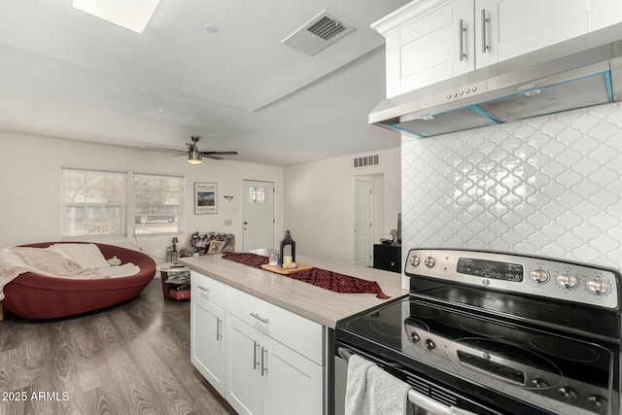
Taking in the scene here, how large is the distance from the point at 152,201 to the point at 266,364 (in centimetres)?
508

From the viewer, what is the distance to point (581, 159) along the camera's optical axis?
1.09 metres

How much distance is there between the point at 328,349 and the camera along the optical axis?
3.81 ft

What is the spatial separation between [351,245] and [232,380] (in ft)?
15.1

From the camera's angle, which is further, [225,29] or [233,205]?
[233,205]

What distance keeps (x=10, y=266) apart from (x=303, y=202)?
16.9 ft

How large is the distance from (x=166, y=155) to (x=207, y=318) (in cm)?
458

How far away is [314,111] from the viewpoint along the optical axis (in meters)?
3.39

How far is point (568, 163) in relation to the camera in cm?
112

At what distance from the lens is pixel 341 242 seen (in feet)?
20.9

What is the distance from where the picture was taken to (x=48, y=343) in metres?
2.82

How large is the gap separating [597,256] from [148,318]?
3950 millimetres

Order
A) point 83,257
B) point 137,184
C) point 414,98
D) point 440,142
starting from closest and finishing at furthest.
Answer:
point 414,98 → point 440,142 → point 83,257 → point 137,184

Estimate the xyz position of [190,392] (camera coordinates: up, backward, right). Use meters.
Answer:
(-1.30, -2.09, -0.85)

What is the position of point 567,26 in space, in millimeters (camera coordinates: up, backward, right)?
(594, -974, 842)

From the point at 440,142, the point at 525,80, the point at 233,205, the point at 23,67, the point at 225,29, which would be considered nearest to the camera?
the point at 525,80

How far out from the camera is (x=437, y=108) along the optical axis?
109 cm

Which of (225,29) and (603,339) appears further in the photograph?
(225,29)

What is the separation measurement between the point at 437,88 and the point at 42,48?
99.6 inches

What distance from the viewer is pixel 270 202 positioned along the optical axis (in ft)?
25.0

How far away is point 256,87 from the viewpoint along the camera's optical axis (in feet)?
8.89

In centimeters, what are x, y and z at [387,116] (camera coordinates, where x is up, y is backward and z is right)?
(37, -120, 31)

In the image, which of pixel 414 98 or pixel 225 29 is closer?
pixel 414 98
